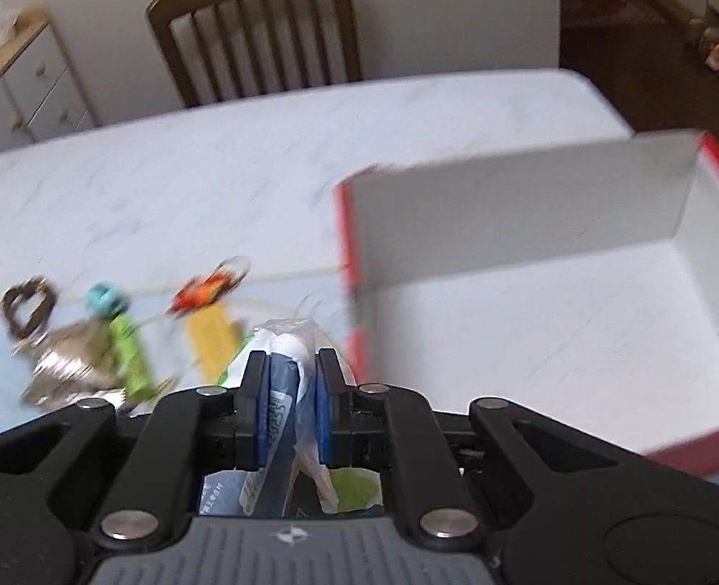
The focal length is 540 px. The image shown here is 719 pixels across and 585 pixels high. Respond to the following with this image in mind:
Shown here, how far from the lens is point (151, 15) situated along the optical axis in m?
0.998

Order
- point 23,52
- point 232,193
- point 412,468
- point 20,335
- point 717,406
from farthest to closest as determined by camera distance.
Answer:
point 23,52 > point 232,193 > point 20,335 > point 717,406 > point 412,468

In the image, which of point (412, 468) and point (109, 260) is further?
point (109, 260)

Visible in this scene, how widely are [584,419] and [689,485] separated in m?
0.299

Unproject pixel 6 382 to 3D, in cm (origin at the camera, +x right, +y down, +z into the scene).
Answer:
(-31.1, 8.9, 41.0)

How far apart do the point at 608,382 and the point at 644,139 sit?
170 millimetres

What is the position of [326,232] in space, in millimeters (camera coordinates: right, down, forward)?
(-29, -53, 481)

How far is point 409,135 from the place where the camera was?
1.827ft

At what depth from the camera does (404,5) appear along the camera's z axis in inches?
46.82

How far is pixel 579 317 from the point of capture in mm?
387

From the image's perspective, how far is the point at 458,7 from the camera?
1204mm

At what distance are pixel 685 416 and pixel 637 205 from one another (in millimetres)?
164

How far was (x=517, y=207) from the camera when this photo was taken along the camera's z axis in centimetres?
38.0

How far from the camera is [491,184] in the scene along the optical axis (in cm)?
36.3

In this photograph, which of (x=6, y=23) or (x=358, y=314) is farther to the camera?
(x=6, y=23)

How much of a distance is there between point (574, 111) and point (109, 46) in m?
1.149

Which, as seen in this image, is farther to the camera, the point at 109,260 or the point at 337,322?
the point at 109,260

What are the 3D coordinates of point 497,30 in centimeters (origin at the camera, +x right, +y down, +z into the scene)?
(37.4, -65.9, 126.2)

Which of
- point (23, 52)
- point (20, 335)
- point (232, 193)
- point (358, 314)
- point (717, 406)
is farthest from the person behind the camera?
point (23, 52)

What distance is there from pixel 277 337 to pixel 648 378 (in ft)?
1.035

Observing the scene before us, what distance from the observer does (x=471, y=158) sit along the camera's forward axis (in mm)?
348

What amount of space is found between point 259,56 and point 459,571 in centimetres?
128.7

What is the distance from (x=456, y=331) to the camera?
395 millimetres
